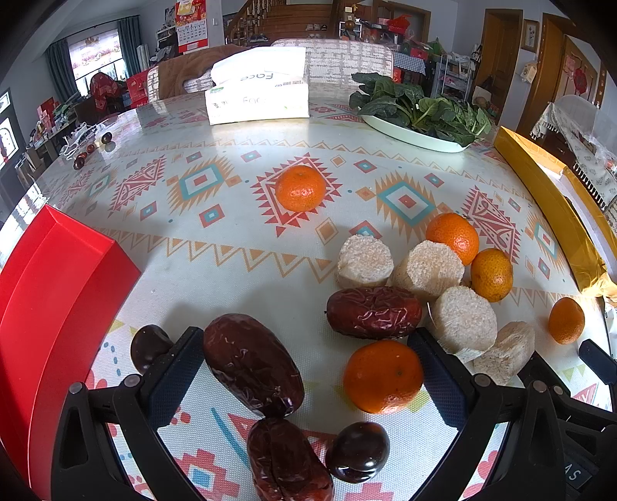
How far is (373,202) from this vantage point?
0.175 metres

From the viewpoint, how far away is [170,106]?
1.318 feet

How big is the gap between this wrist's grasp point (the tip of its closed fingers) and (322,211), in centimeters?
8.0

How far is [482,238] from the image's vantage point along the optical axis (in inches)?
6.13

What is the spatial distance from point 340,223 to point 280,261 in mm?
50

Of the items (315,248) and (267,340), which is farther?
(315,248)

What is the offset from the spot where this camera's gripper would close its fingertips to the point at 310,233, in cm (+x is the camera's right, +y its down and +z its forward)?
(0.2, -5.2, 2.5)

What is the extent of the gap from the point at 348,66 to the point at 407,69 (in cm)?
206.3

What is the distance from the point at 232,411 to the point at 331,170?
195 millimetres

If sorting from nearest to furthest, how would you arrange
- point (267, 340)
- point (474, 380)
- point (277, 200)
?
point (474, 380) → point (267, 340) → point (277, 200)

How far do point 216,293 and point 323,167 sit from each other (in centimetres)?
14.3

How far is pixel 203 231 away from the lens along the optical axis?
157mm

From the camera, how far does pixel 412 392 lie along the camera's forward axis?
7.5cm

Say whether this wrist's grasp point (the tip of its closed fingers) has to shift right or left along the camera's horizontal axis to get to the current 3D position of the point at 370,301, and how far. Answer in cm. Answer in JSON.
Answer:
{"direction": "right", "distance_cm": 2.7}

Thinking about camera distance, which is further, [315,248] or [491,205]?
[491,205]

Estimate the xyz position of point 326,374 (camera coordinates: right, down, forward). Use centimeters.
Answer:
(0.9, 5.4, 10.3)

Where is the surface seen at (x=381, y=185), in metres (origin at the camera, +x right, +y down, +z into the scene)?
(0.063, -0.064, 0.189)

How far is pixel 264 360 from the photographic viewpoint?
8.2 cm

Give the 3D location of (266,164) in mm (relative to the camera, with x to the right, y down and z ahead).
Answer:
(-39, -89, 207)

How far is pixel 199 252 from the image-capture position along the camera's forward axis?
14.6 centimetres

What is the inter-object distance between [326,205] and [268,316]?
0.093 metres

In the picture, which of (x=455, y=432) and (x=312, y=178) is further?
(x=312, y=178)

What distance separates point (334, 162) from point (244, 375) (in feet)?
0.634

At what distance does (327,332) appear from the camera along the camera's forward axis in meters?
0.116

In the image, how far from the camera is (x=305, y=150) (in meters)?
0.224

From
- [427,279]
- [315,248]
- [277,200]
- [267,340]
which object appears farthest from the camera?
[277,200]

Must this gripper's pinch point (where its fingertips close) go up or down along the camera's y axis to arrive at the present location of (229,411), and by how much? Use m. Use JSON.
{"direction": "down", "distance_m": 0.037}
